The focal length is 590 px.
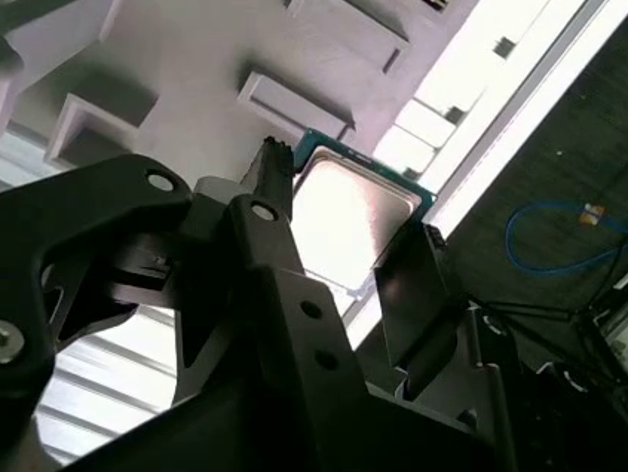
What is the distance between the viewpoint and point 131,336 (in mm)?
380

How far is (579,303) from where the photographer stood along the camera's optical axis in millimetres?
1440

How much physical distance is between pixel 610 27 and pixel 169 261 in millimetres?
266

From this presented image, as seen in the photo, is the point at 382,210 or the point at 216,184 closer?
the point at 216,184

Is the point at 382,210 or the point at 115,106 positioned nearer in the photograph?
the point at 382,210

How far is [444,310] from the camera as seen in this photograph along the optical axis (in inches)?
5.20

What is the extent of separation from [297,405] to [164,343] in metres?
0.331

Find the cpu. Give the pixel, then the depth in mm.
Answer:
(352, 204), 155 mm

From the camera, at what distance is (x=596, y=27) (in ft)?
0.941

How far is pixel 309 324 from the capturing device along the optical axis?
8.7cm

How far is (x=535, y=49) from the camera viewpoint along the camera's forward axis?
293mm

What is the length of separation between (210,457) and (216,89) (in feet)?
0.812

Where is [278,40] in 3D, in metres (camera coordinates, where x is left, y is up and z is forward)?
(0.017, 0.093, 0.281)

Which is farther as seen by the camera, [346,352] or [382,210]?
[382,210]

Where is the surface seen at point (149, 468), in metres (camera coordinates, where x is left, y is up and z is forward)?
(0.018, -0.026, 0.063)

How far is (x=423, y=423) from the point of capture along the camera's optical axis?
3.41 inches

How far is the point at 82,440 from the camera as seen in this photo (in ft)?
1.412

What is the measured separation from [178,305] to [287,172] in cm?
4.1
